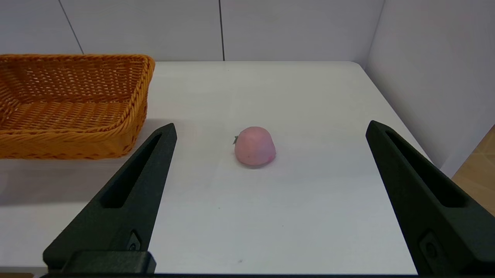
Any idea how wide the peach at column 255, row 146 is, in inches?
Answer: approx. 2.4 in
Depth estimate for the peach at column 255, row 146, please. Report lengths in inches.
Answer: approx. 13.8 in
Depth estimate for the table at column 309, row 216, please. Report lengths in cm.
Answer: approx. 31.3 cm
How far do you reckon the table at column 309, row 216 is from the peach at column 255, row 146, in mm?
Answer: approx. 116 mm
